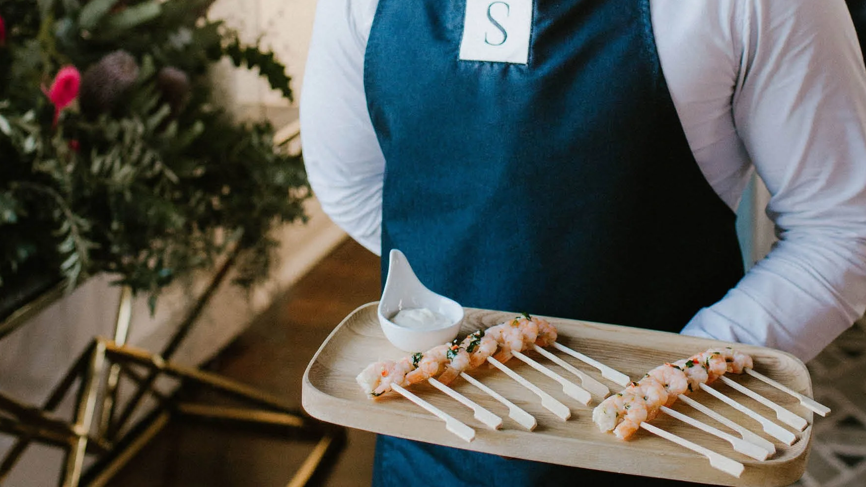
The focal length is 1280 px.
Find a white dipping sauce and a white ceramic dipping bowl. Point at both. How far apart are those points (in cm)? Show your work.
White dipping sauce: pixel (419, 318), depth: about 112.8 cm
White ceramic dipping bowl: pixel (414, 298), depth: about 116.1 cm
Offset across the image: about 1.7 cm
Depth offset = 116.1 - 112.8 = 3.3 cm
Distance = sqrt(offset across the image^2 + depth offset^2) = sqrt(1.7^2 + 3.3^2) = 3.7 cm
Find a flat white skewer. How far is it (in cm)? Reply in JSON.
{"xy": [700, 449], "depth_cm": 96.8}
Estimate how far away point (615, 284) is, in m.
1.181
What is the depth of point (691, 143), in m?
1.119
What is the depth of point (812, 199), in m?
1.104
